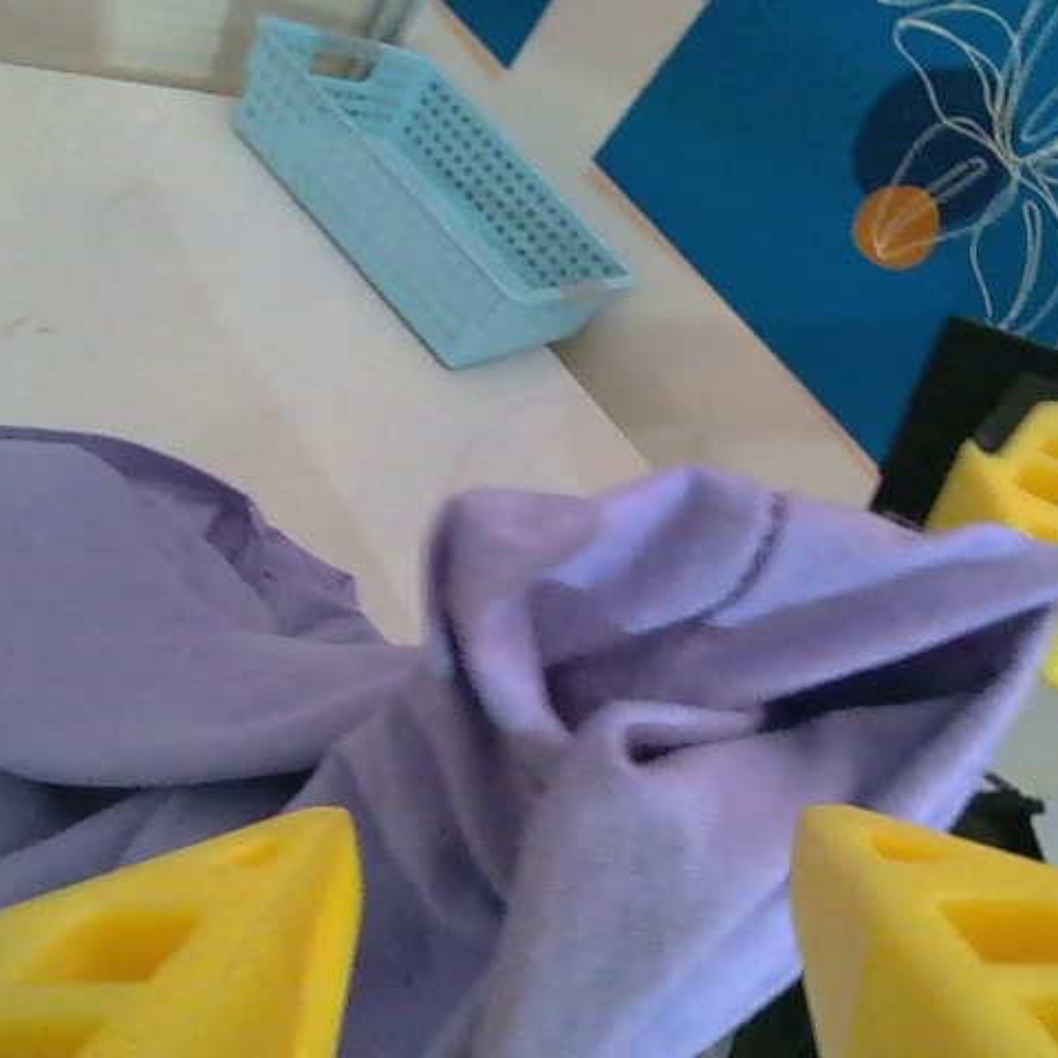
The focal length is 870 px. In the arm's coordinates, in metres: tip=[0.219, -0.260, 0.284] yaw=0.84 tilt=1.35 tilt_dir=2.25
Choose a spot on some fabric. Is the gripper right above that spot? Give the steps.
Fabric: at (111, 673)
Where the gripper would land: below the picture
Offset right in the picture ~ -0.046 m
Offset up in the picture ~ 0.140 m
Picture right, in the arm's axes = (cos(yaw), sin(yaw)) = (cos(0.84), sin(0.84)) = (0.667, 0.745)
Picture up, in the arm's axes = (-sin(yaw), cos(yaw)) = (-0.745, 0.667)
Move = offset right * picture right + offset up * picture up = -0.046 * (0.667, 0.745) + 0.140 * (-0.745, 0.667) = (-0.135, 0.059) m
New position = tip + move = (0.219, -0.260) + (-0.135, 0.059) = (0.084, -0.201) m
Length of the move = sqrt((-0.135)**2 + 0.059**2) = 0.147 m
Lined up (within 0.02 m)? 0.147 >= 0.02, so no
